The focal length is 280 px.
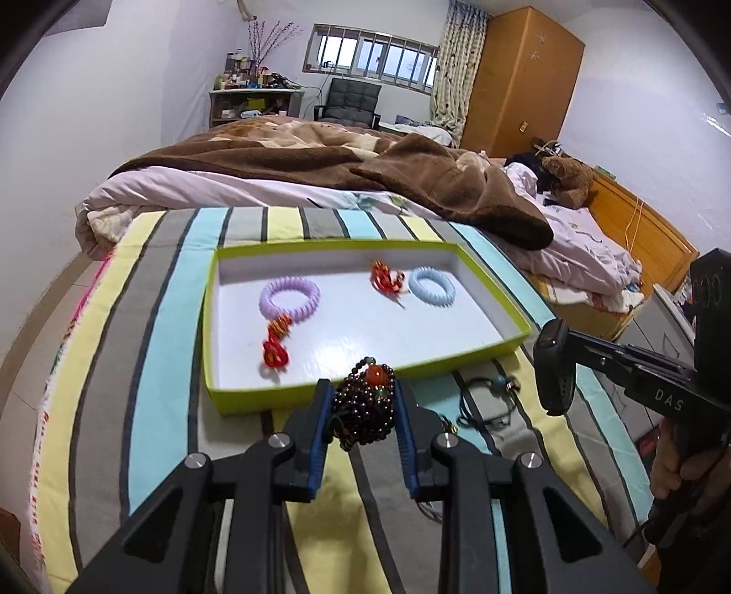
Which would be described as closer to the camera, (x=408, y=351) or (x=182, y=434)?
(x=182, y=434)

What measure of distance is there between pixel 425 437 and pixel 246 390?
10.8cm

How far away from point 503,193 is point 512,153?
1.595 meters

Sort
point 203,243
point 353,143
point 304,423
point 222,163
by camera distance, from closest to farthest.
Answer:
point 304,423, point 203,243, point 222,163, point 353,143

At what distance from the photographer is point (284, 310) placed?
0.225 metres

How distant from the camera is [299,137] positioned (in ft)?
3.121

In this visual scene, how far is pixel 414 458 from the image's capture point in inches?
2.78

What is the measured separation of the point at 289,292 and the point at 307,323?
0.135 ft

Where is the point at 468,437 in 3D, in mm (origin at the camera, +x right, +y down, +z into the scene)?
(80, 91, 184)

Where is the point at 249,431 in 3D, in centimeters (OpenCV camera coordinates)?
(-7.1, 7.4, 15.8)

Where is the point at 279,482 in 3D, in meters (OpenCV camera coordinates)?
(-0.021, 0.044, 0.061)

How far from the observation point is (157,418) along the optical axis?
0.142m

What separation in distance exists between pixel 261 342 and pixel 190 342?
0.193 ft

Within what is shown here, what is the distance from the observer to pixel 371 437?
10.8cm

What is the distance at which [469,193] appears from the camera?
0.603 meters

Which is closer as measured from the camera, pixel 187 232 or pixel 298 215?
pixel 187 232

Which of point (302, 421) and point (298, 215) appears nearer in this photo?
point (302, 421)

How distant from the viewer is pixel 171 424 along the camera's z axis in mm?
143

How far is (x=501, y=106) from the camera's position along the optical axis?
1.400 metres

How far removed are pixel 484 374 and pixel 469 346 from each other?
0.033 m

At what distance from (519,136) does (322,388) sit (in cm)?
226.6

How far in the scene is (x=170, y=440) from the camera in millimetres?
136

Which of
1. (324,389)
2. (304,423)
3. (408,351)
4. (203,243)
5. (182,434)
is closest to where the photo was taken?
(304,423)
